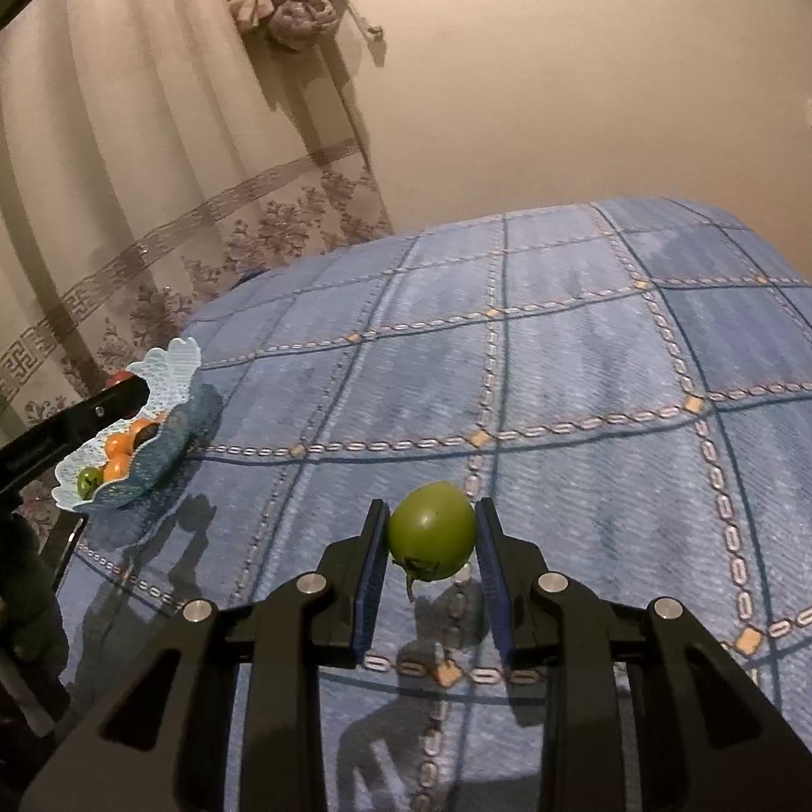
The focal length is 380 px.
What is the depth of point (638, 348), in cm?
22.5
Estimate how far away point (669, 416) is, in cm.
18.3
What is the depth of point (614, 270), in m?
0.29
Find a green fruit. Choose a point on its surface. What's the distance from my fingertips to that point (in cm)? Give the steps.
Where the fingertips would meet: at (435, 518), depth ≈ 12.9 cm
Green fruit: at (433, 528), depth ≈ 10.3 cm
Ahead = object depth - fingertip depth = 10.3 - 12.9 = -2.6 cm
Right of the fingertips ≈ -0.1 cm
Down from the fingertips ≈ -0.4 cm
Total distance = √(ahead² + right² + down²) = √((-2.6)² + (-0.1)² + (-0.4)²) = 2.6 cm
